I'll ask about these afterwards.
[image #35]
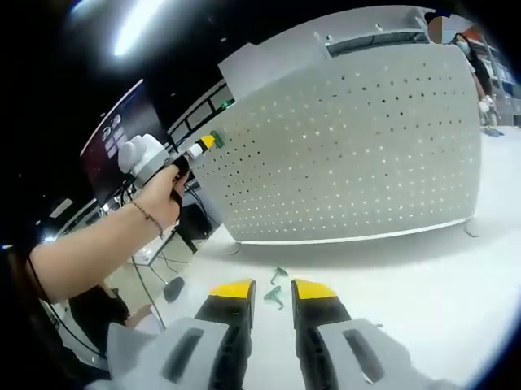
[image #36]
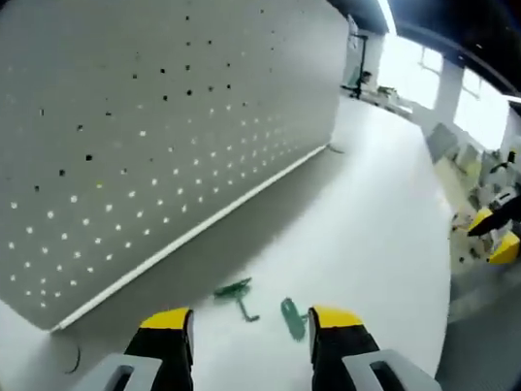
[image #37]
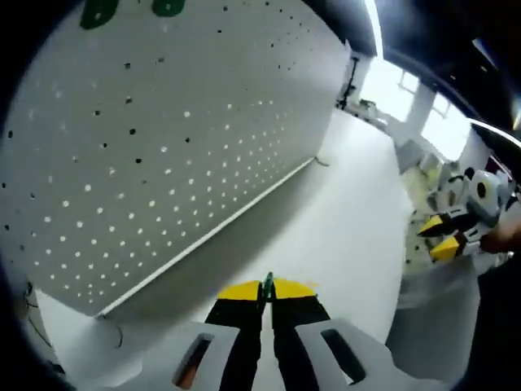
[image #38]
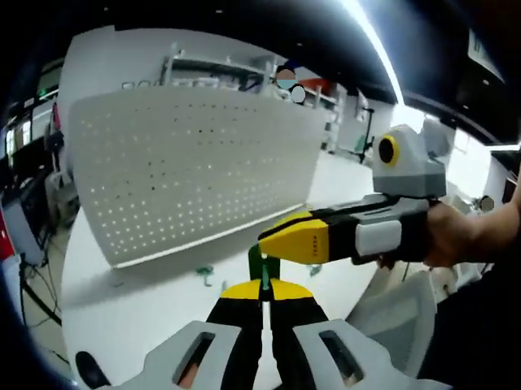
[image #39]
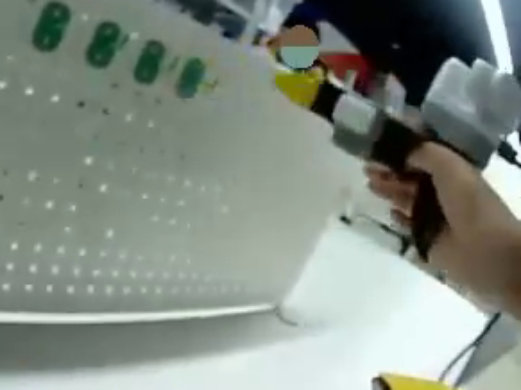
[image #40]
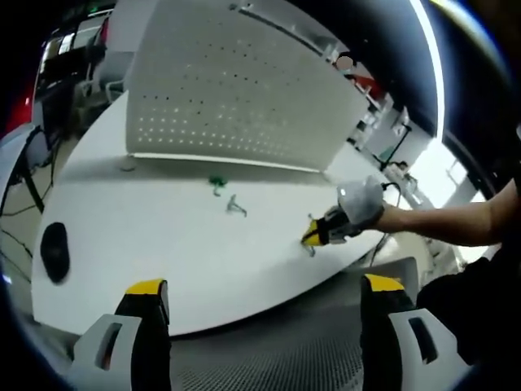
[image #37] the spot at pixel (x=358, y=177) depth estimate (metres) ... 0.53
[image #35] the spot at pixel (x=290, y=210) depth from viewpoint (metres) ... 0.39
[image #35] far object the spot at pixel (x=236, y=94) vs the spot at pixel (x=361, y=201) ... spot at pixel (x=236, y=94)
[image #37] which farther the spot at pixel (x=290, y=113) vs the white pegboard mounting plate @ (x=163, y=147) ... spot at pixel (x=290, y=113)
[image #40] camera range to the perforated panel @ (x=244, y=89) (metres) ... 0.33
